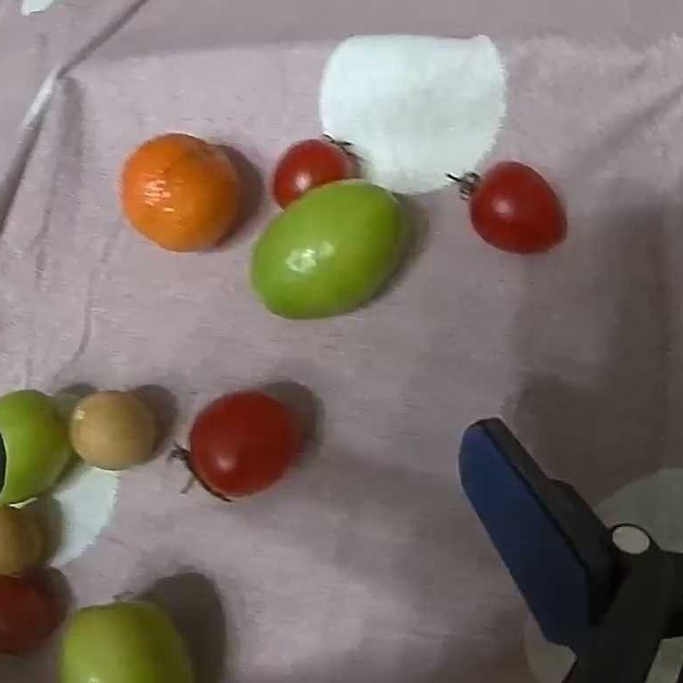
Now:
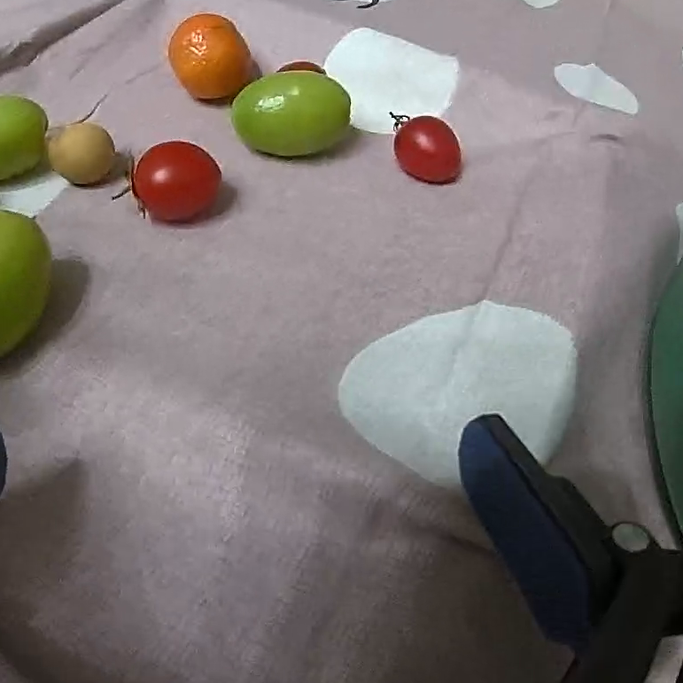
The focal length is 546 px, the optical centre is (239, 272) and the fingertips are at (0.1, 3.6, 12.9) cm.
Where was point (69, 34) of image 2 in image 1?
[4, 230]
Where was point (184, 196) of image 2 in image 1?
[264, 459]
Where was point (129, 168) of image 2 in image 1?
[175, 416]
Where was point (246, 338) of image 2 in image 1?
[424, 629]
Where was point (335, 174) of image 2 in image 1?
[413, 301]
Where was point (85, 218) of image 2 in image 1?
[164, 508]
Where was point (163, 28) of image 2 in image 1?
[102, 153]
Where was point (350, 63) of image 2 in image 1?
[352, 97]
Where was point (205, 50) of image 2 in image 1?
[178, 206]
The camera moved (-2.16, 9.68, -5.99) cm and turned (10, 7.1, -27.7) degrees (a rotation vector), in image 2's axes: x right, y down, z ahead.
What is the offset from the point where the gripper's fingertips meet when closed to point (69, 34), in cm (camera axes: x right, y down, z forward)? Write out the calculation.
In image 1: (4, 230)
Lens distortion: too large to triangulate
Depth ≈ 27.4 cm
Right of the camera ≈ -9.5 cm
Down from the camera ≈ -13.3 cm
Offset = (right, down, depth) - fingertips = (-9.5, -13.3, 27.4) - (0.1, 3.6, 12.9) = (-9.6, -16.9, 14.5) cm
Between the fingers? no
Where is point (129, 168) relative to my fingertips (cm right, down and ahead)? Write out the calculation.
In image 1: (175, 416)
Lens distortion: small
Without the rotation = (175, 416) rotated by (-10, -7.1, 27.7) degrees = (12, 458)
Parallax in y = 458 - 168 = 290 px
Pixels from centre = 458 - 272 = 186 px
Depth = (focal length * move down - pixels from centre * move ahead) / parallax = (546 * 9.68 - 186 * (-5.99)) / 290 = (5285.28 - (-1114.14)) / 290 = 6399.42 / 290 = 22.1 cm
Right of the camera = (x - centre x) * depth / focal length = (129 - 239) * 22.1 / 546 = -4.5 cm
Down from the camera = (y - centre y) * depth / focal length = (168 - 272) * 22.1 / 546 = -4.2 cm
Offset = (right, down, depth) - fingertips = (-4.5, -4.2, 22.1) - (0.1, 3.6, 12.9) = (-4.6, -7.8, 9.2) cm
Between the fingers? no
